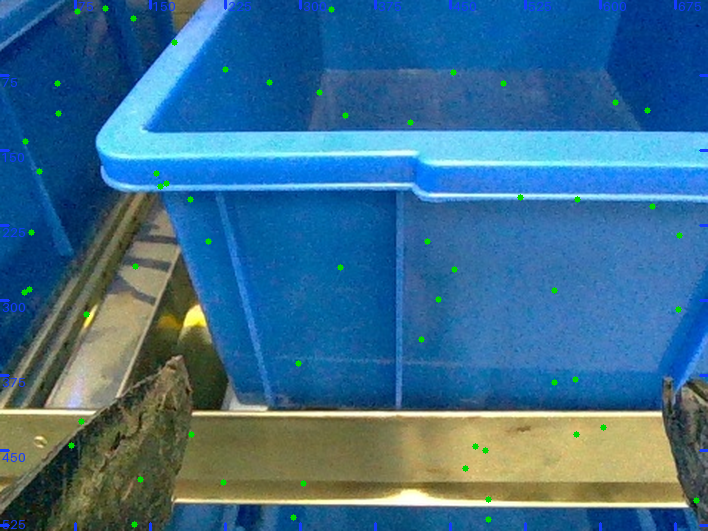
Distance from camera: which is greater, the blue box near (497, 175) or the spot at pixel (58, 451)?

the blue box near (497, 175)

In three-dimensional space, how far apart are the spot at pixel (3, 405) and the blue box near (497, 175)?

I get 296 mm.

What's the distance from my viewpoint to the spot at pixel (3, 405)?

That's 328 mm.

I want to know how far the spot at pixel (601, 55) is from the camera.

The spot at pixel (601, 55) sits about 610 mm away.

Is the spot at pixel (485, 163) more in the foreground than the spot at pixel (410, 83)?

Yes

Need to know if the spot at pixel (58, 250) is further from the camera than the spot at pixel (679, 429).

Yes

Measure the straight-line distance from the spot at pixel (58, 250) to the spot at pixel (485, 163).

That's roughly 339 mm.

